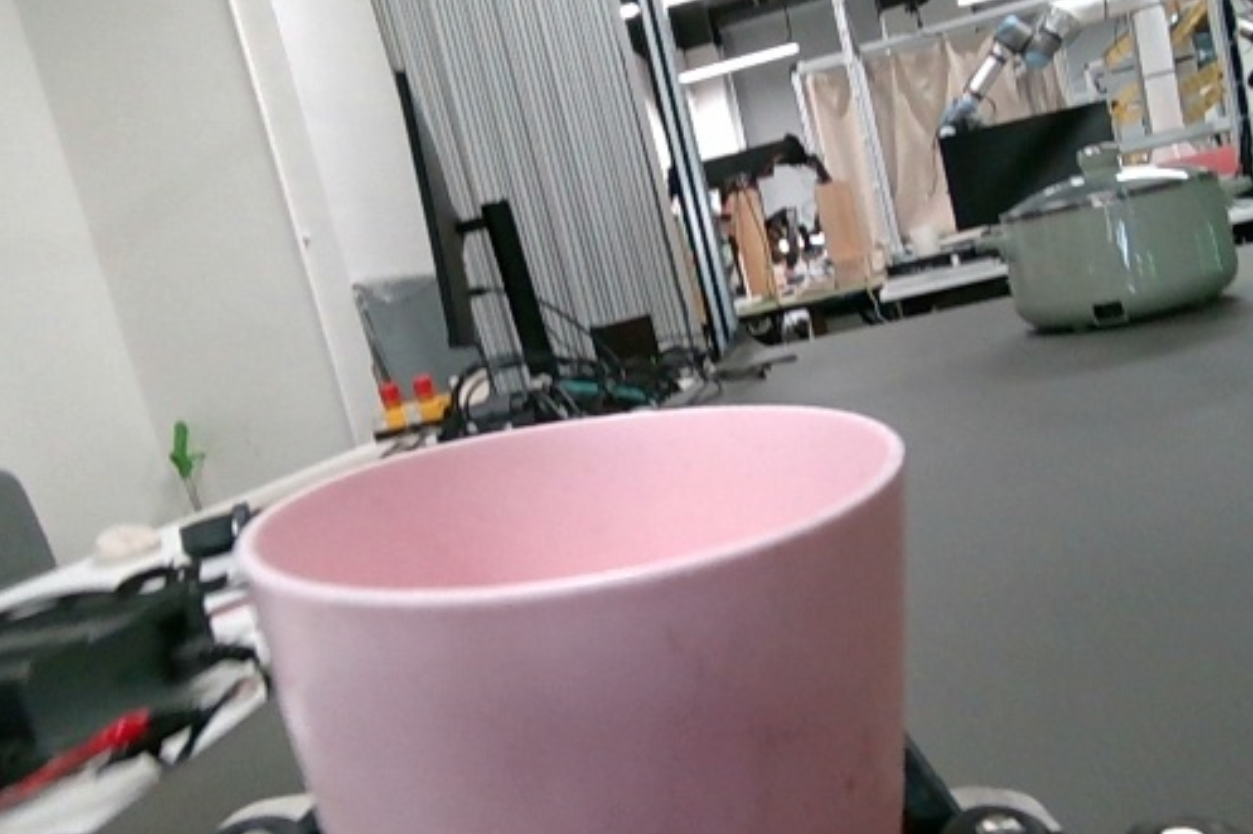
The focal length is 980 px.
Query: Up or down in the image: which way must the pot at column 1113, row 245 move to reach the pink cup?
(1) up (2) down
Result: 2
Query: To bring the pot at column 1113, row 245 to the pink cup, should the robot move it toward the left or the right side of the image?
(1) left (2) right
Result: 1
Query: Does the pot at column 1113, row 245 span more than 600 millimetres in width?
(1) No (2) Yes
Result: 1
Query: What is the depth of the pot at column 1113, row 245 relative to the pink cup, as seen from the camera: farther or closer?
(1) farther (2) closer
Result: 1
